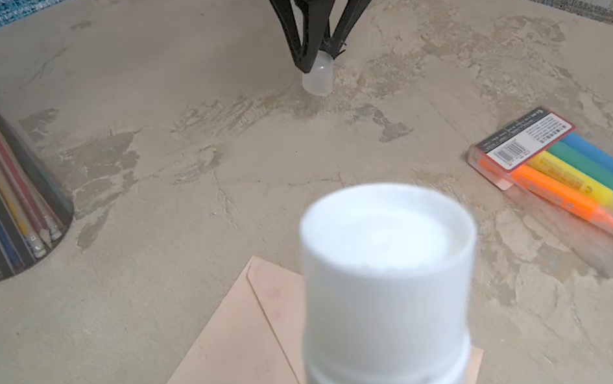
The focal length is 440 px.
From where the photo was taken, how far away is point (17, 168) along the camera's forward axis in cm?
30.8

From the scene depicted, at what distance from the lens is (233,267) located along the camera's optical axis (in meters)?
0.309

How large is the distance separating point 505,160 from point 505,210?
0.038 m

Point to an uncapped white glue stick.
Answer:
(387, 358)

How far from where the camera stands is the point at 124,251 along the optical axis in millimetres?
328

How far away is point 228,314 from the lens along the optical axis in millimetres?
286

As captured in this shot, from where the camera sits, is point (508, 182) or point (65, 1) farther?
point (65, 1)

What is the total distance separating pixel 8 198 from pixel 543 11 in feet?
1.839

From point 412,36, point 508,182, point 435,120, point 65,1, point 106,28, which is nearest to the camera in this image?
point 508,182

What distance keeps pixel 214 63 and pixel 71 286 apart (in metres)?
0.253

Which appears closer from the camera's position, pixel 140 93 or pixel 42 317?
pixel 42 317

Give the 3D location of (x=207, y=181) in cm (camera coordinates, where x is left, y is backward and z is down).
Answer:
(7.5, -36.5, -0.8)

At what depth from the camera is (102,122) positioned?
16.81 inches

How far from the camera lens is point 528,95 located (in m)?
0.401

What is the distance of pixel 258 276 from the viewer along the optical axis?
11.83 inches

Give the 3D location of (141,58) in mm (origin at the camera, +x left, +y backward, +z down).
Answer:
(166, -494, -130)

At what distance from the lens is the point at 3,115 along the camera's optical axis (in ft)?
1.004

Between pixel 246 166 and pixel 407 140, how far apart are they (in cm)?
13.7
